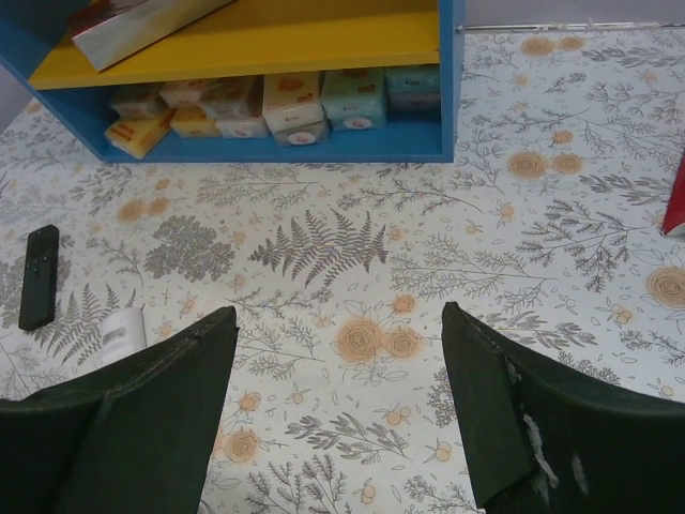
Question: Tell me how far into the scene the surface at (x=298, y=316) sits, measured from the camera. Answer in a sentence.
Answer: It's 42.6 cm away.

Question: Estimate how far from the lens the surface at (x=667, y=33) is. Answer in a sentence.
Answer: The surface at (x=667, y=33) sits about 50.4 cm away.

Question: How far apart are the surface at (x=329, y=110) and the surface at (x=201, y=228) in real space, point to point? Answer in a sentence.
Answer: I get 20.8 cm.

Question: Compare the depth of the surface at (x=49, y=117) and the surface at (x=201, y=228). Which is farther? Answer in a sentence.
Answer: The farther one is the surface at (x=49, y=117).

Question: depth check: the surface at (x=568, y=307) vs the surface at (x=329, y=110), which is farther
Answer in a sentence.
Answer: The surface at (x=329, y=110) is the farther one.

Question: Is it more than 70 cm from the camera to the surface at (x=309, y=251)?
Answer: No.

